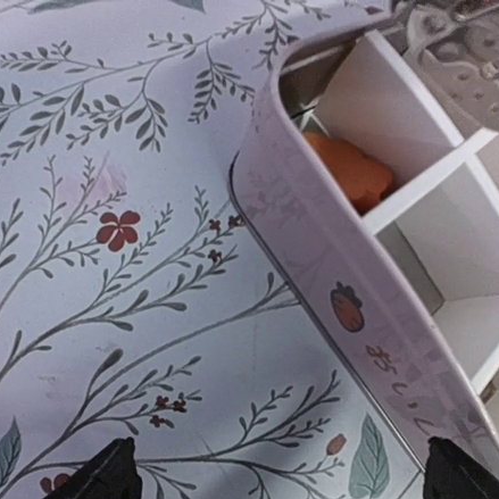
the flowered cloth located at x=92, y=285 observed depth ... 0.112 m
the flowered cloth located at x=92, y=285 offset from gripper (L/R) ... 0.060 m to the left
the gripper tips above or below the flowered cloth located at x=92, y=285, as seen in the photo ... below
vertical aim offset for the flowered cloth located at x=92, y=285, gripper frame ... 0.033 m up
